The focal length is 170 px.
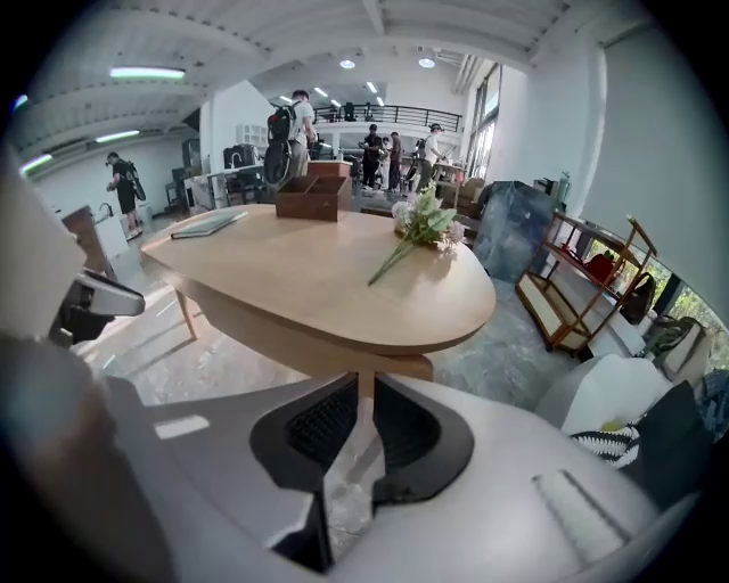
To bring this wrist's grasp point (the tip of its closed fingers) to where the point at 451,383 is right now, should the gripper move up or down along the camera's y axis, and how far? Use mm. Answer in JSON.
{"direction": "down", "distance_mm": 293}

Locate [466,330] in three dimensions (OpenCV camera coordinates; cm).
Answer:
(10.1, 4.5, 15.8)

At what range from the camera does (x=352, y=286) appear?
20.2 centimetres

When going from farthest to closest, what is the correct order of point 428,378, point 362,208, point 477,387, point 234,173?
point 234,173 → point 362,208 → point 477,387 → point 428,378

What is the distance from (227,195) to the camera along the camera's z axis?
8.993 feet

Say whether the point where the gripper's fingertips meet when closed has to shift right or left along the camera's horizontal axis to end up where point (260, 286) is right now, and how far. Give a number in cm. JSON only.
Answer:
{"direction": "left", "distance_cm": 12.0}

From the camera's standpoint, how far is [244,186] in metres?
2.551

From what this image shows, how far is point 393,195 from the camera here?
3225 mm

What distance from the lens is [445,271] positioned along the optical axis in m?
0.260

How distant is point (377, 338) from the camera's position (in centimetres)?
14.4

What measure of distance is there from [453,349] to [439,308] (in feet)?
1.997

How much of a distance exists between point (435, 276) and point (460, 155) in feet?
17.356

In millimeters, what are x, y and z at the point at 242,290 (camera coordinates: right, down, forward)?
(-146, 5, 174)

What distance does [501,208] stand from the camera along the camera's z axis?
3.564 ft

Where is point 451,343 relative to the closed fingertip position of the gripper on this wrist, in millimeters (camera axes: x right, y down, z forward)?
(88, 1, 44)

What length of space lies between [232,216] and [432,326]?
0.574 meters

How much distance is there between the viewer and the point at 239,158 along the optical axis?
8.279 feet

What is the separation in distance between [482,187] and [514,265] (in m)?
2.288

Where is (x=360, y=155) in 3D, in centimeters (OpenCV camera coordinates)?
(-16.6, -327.9, 365.1)

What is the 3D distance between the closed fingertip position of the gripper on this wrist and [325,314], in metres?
0.068

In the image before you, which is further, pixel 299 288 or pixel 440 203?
pixel 440 203

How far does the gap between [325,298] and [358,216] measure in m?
0.394

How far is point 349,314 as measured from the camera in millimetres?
164

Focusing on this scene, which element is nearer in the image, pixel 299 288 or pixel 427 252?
pixel 299 288

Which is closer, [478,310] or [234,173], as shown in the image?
[478,310]

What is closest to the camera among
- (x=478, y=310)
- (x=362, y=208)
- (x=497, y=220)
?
(x=478, y=310)

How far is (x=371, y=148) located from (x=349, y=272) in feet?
14.600
